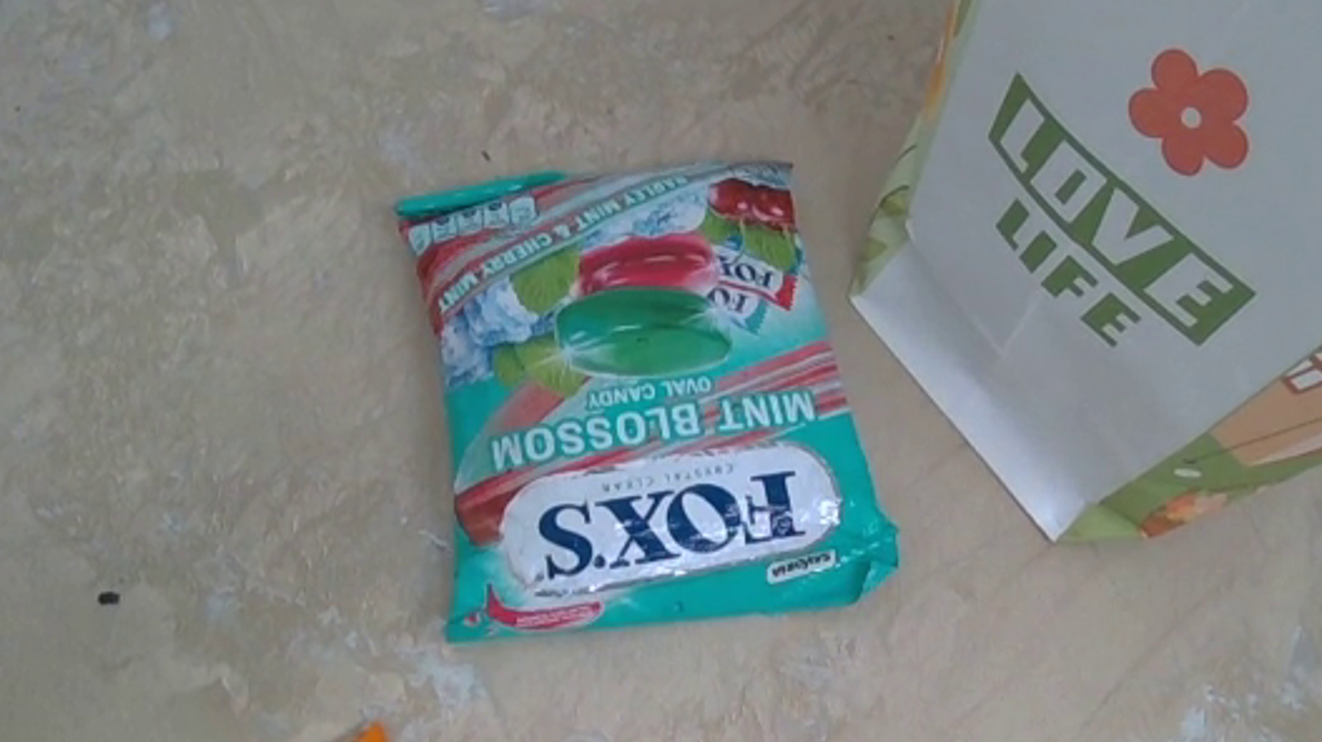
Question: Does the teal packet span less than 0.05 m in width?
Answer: no

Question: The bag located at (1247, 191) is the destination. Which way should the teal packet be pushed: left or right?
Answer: right

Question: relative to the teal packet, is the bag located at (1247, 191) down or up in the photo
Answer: up

